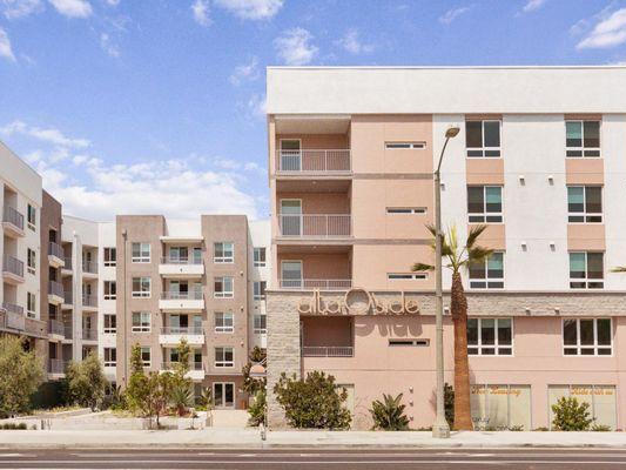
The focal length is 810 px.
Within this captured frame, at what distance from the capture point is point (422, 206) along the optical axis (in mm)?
36083

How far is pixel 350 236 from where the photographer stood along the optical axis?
118 ft

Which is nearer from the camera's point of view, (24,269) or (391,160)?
(391,160)

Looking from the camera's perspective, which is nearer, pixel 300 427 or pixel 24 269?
pixel 300 427

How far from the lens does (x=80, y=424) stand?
35.3 metres

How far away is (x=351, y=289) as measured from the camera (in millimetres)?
34496

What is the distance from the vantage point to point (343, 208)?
3840 cm

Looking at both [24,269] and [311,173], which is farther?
[24,269]

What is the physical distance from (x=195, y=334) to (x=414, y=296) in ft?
106

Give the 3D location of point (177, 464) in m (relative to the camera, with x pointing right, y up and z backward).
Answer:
(-3.28, -5.58, -19.59)

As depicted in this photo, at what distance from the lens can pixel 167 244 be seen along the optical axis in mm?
64526

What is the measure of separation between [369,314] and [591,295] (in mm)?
9645

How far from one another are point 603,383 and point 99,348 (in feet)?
144

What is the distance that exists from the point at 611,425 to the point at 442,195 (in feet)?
39.9

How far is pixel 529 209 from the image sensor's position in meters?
36.1

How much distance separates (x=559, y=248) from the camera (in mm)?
35757

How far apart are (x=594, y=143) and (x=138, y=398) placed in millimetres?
22843

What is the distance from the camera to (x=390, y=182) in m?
36.2

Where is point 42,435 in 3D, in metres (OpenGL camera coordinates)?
(-9.80, -7.27, -29.26)

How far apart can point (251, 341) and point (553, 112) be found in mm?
35664

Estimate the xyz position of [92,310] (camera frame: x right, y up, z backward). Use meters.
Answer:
(-18.17, -6.24, -66.35)
